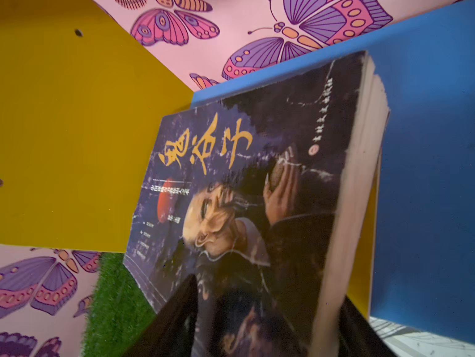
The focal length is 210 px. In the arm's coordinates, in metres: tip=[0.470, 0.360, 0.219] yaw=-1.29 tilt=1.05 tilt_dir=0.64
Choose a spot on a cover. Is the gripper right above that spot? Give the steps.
Cover: pixel (234, 219)
Spot straight below the gripper: (254, 286)
Gap right in the image ≈ -0.006 m
Gap up in the image ≈ 0.027 m
Image right, in the arm's axes = (cos(yaw), sin(yaw)) = (cos(-1.29), sin(-1.29)) = (0.277, -0.961)
Image up, in the arm's axes = (-sin(yaw), cos(yaw)) = (0.961, 0.277)
Move = gap right · image right + gap up · image up = -0.006 · (0.277, -0.961) + 0.027 · (0.961, 0.277) = (0.024, 0.013) m
Target = tip + move = (0.470, 0.360) + (0.024, 0.013) = (0.494, 0.373) m
Distance to move = √(0.024² + 0.013²) = 0.027 m
Lined up (within 0.02 m)? 0.027 ≥ 0.02, so no
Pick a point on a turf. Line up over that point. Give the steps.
Turf: pixel (122, 313)
Spot straight below the gripper: (254, 286)
Gap right in the image ≈ -0.397 m
Gap up in the image ≈ -0.045 m
Image right, in the arm's axes = (cos(yaw), sin(yaw)) = (cos(-1.29), sin(-1.29)) = (0.277, -0.961)
Image up, in the arm's axes = (-sin(yaw), cos(yaw)) = (0.961, 0.277)
Move = gap right · image right + gap up · image up = -0.397 · (0.277, -0.961) + (-0.045) · (0.961, 0.277) = (-0.153, 0.369) m
Target = tip + move = (0.470, 0.360) + (-0.153, 0.369) = (0.317, 0.729) m
Distance to move = √((-0.153)² + 0.369²) = 0.399 m
Lined up before the move (within 0.02 m)? 0.399 ≥ 0.02, so no
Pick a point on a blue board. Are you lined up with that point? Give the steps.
Blue board: pixel (466, 280)
Spot straight below the gripper: (254, 286)
Gap right in the image ≈ 0.085 m
Gap up in the image ≈ 0.000 m
Image right, in the arm's axes = (cos(yaw), sin(yaw)) = (cos(-1.29), sin(-1.29)) = (0.277, -0.961)
Image up, in the arm's axes = (-sin(yaw), cos(yaw)) = (0.961, 0.277)
Move = gap right · image right + gap up · image up = 0.085 · (0.277, -0.961) + 0.000 · (0.961, 0.277) = (0.024, -0.082) m
Target = tip + move = (0.470, 0.360) + (0.024, -0.082) = (0.494, 0.278) m
Distance to move = √(0.024² + (-0.082)²) = 0.085 m
Lined up (within 0.02 m)? 0.085 ≥ 0.02, so no
